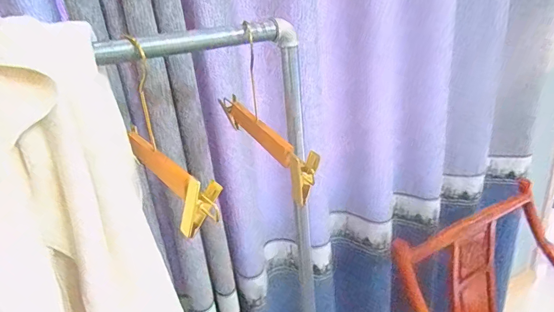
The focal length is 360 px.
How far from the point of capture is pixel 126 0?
0.535 meters

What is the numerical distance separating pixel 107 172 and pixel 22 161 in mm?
73

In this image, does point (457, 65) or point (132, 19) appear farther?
point (457, 65)

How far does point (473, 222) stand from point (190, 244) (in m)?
0.762

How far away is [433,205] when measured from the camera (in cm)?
107.2

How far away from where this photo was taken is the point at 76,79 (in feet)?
1.111

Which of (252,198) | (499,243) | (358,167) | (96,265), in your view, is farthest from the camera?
(499,243)

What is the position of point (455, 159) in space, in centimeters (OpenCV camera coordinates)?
(57.6, 1.2, 116.9)

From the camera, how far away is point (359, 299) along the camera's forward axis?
1098 millimetres

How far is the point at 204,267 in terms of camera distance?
0.735 meters

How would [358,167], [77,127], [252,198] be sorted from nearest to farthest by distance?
[77,127], [252,198], [358,167]

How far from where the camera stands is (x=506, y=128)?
1268 millimetres

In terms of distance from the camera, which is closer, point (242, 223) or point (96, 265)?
point (96, 265)

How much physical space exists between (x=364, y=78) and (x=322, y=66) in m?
0.107

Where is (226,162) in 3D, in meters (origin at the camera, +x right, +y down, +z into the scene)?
(-0.099, 0.013, 0.710)

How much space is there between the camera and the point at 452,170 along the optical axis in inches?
46.35

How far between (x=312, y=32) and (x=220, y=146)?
300 mm

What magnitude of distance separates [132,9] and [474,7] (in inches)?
35.71

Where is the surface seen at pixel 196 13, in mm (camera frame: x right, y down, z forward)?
(-135, -236, 603)

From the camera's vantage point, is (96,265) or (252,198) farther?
(252,198)

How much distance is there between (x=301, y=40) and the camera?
0.725 meters

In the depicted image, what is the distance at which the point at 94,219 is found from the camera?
0.369m

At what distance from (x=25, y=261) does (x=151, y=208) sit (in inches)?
11.85
